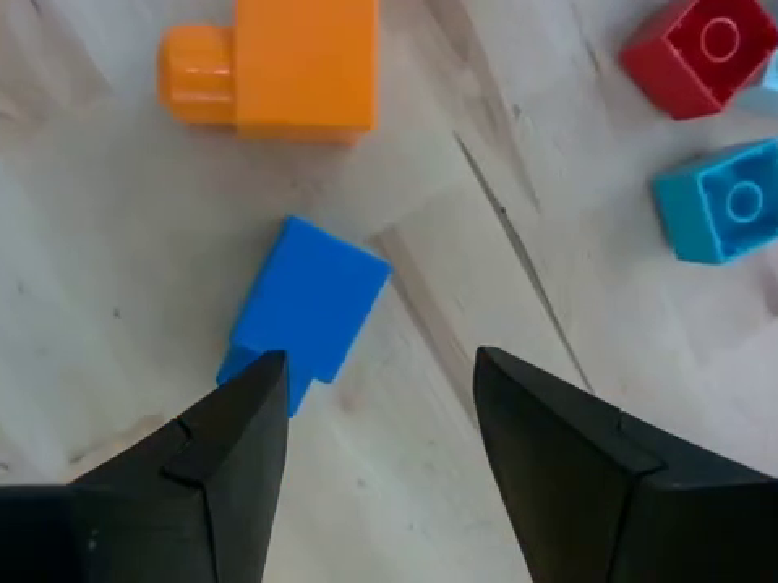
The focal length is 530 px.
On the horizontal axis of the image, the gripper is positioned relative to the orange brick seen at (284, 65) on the right.
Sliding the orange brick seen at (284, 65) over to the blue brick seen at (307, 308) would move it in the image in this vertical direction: down.
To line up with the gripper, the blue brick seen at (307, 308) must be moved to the right in this image.
